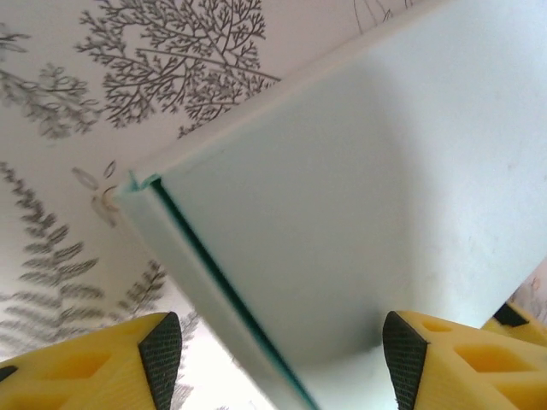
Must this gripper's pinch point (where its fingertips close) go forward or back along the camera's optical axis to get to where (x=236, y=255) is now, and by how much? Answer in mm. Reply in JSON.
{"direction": "back", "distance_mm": 18}

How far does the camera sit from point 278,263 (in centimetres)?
7.8

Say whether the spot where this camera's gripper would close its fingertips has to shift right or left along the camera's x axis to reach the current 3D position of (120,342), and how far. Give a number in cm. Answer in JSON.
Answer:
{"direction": "left", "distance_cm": 3.6}

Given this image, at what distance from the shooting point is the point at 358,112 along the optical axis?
3.21 inches

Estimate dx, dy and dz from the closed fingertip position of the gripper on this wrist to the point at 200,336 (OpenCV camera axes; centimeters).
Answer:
(-2.8, 1.1, 2.1)

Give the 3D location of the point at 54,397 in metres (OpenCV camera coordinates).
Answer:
(-0.039, 0.033, 0.057)

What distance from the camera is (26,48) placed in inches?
3.27

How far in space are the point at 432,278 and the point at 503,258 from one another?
3.4 cm

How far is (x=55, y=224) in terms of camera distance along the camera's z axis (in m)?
0.091

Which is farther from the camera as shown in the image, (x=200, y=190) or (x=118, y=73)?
(x=118, y=73)

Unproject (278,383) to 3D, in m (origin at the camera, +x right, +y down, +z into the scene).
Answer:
(0.000, 0.045, 0.083)

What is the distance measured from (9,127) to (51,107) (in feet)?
0.036

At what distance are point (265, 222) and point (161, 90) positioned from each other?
0.053m

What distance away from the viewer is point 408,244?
0.091 m

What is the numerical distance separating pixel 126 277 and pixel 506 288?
0.418ft

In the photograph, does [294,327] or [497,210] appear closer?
[294,327]

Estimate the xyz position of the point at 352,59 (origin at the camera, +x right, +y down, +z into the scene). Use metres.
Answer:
(0.019, -0.037, 0.083)

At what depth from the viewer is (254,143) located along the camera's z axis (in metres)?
0.075

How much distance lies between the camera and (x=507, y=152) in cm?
10.4

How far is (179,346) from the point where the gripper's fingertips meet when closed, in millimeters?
30

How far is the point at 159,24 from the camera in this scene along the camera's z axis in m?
0.095

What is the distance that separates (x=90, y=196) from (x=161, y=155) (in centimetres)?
2.4

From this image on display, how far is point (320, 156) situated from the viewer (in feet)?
0.261

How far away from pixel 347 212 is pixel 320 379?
4.4cm

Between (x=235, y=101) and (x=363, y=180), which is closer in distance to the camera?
(x=363, y=180)
